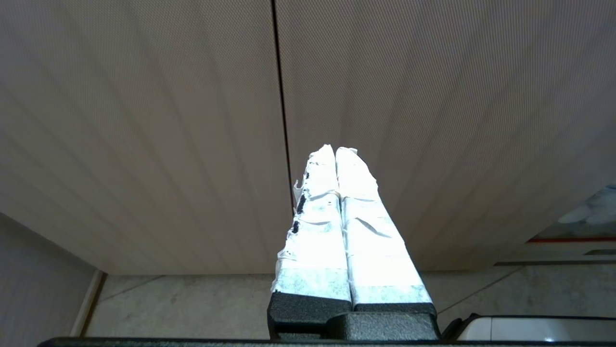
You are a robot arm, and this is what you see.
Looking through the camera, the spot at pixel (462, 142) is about 321 millimetres away.
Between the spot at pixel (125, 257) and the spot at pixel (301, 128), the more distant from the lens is the spot at pixel (125, 257).
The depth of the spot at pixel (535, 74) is 252 millimetres.
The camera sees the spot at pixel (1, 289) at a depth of 495 millimetres.
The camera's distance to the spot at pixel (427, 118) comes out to 291 millimetres.
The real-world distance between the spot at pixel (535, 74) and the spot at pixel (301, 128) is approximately 201 millimetres.
